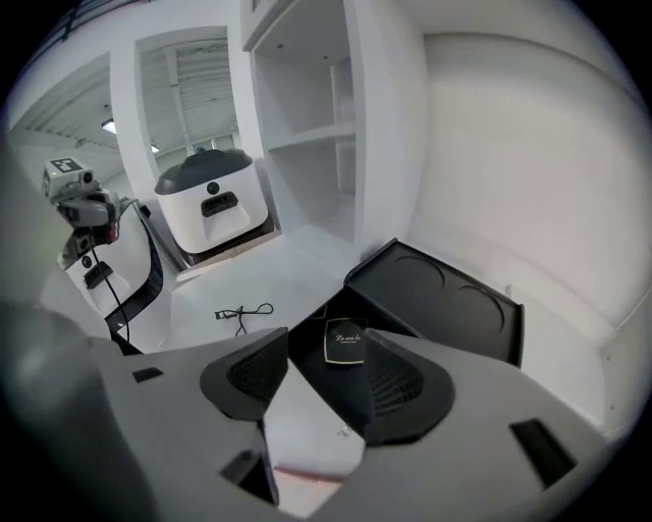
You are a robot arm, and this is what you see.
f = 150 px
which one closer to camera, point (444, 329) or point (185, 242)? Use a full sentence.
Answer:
Comparing point (444, 329) with point (185, 242), the nearer to the camera is point (444, 329).
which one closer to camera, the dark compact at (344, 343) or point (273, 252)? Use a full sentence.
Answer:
Comparing the dark compact at (344, 343) with point (273, 252), the nearer to the camera is the dark compact at (344, 343).
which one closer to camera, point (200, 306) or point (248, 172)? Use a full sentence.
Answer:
Comparing point (200, 306) with point (248, 172), the nearer to the camera is point (200, 306).
